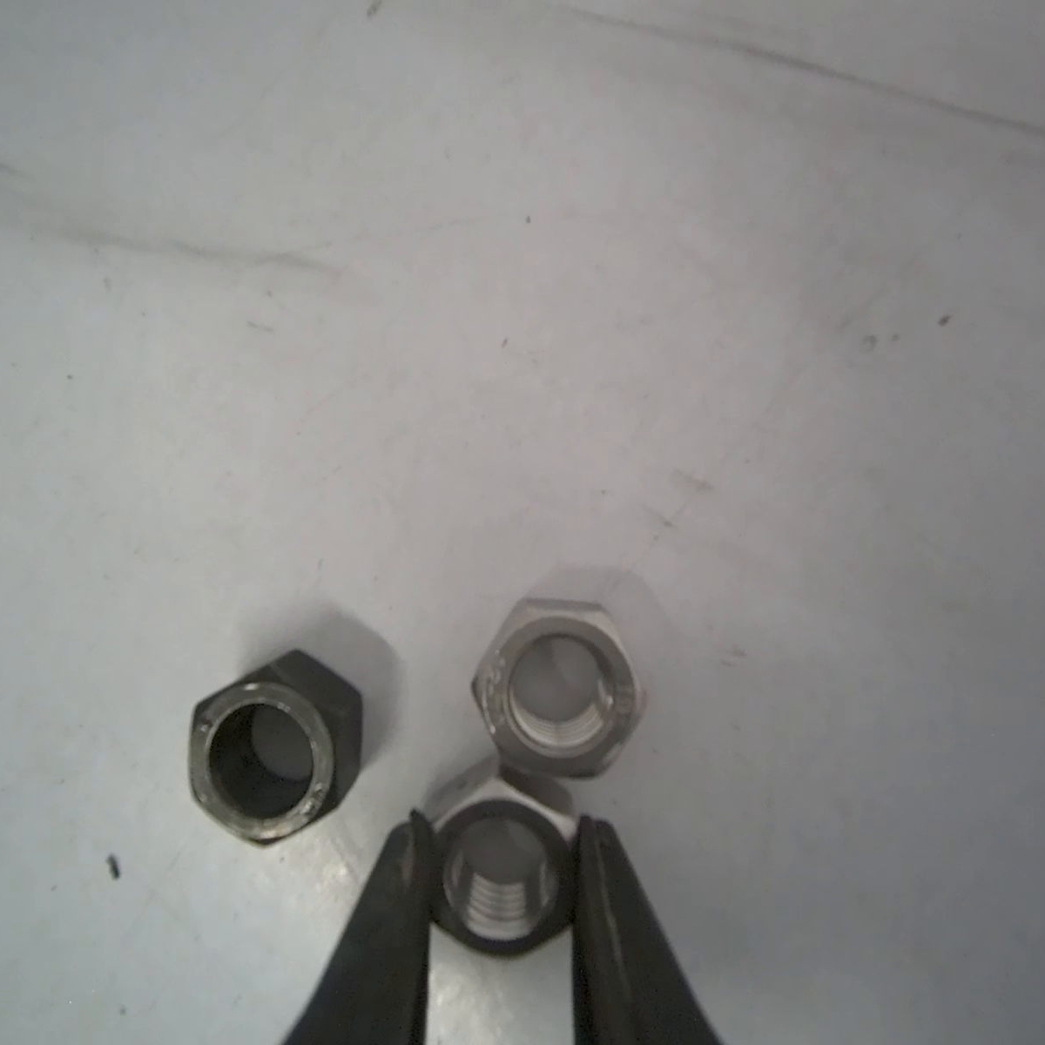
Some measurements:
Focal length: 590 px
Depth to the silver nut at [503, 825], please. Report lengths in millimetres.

About 92 mm.

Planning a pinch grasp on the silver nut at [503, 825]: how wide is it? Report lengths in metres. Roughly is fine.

Somewhere near 0.02 m.

